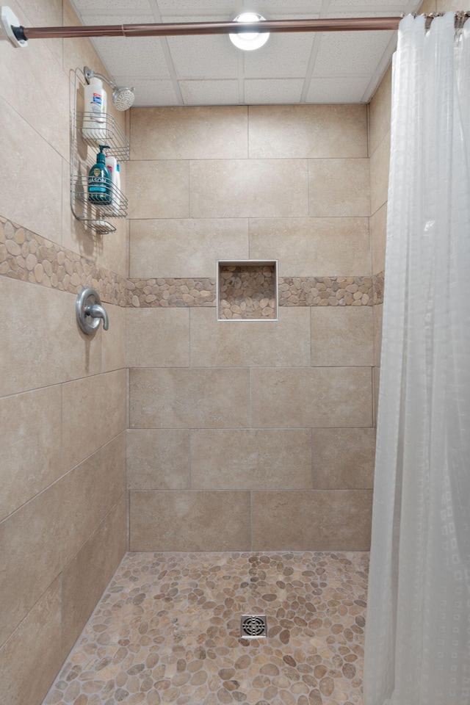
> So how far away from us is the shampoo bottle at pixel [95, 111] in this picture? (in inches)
Roughly 57.0 inches.
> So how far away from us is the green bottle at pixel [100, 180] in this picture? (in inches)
Roughly 57.2 inches.
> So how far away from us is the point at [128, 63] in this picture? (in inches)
Roughly 65.9 inches.
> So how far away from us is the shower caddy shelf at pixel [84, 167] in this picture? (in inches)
Roughly 59.2 inches.
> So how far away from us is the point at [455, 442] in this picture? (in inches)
Roughly 40.4 inches.
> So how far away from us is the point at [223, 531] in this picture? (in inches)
Roughly 76.0 inches.
